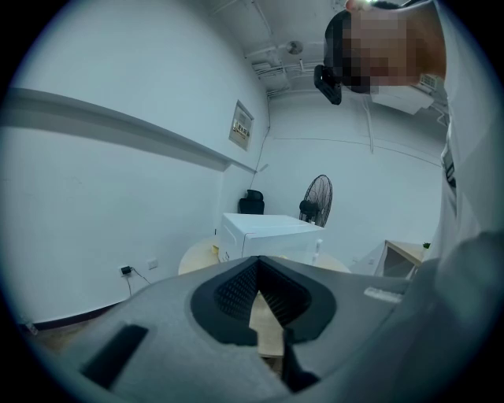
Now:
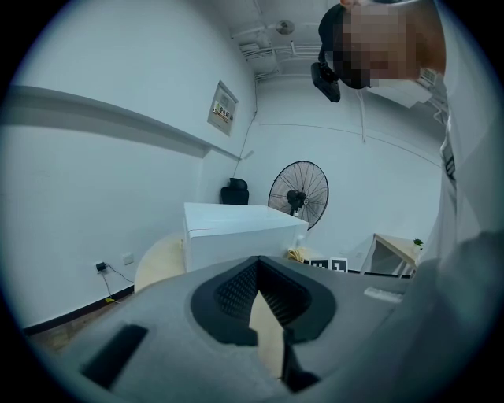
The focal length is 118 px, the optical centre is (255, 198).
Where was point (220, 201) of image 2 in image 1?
[239, 211]
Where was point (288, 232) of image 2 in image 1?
[311, 236]
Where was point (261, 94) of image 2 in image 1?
[274, 109]
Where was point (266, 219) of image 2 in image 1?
[293, 226]
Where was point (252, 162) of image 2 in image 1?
[267, 174]
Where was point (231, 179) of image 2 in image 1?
[249, 191]
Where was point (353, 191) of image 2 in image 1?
[363, 200]
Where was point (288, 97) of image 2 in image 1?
[299, 113]
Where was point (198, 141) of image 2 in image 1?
[220, 156]
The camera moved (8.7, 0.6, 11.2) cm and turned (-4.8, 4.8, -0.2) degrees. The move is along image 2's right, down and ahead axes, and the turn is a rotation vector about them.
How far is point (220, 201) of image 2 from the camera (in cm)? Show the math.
Same point in image 1: (239, 211)
Lens distortion: small
Without the rotation = (239, 211) rotated by (4.8, -4.8, 0.2) degrees = (229, 201)
Disparity in x = 229 - 220 = 9 px, too small to triangulate
Depth by eye ≈ 160.8 cm
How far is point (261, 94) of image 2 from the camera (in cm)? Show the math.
Same point in image 1: (274, 109)
Lens distortion: too large to triangulate
Depth by eye ≈ 169.4 cm
